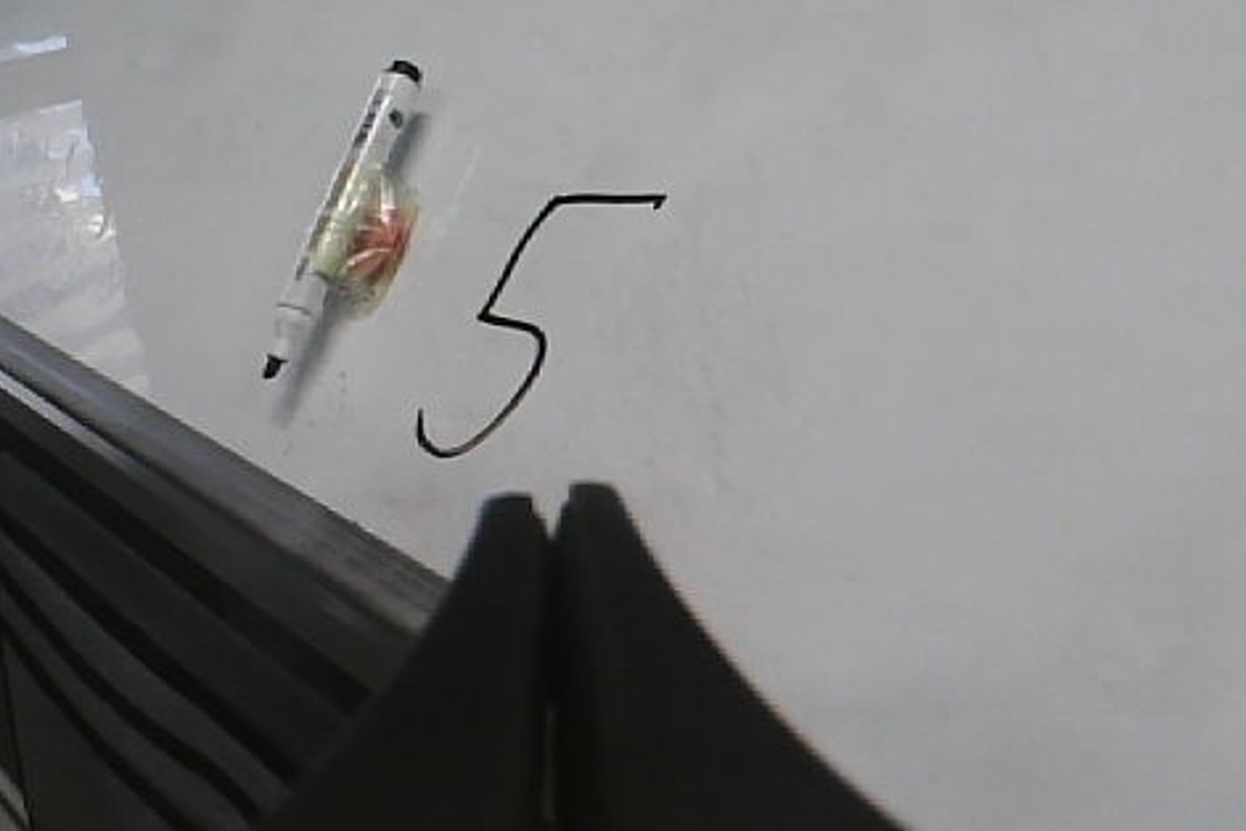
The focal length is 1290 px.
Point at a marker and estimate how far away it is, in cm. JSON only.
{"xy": [392, 104], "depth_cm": 49.5}
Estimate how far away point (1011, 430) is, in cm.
31.8
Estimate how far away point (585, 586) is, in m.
0.093
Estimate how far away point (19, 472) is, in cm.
74.6
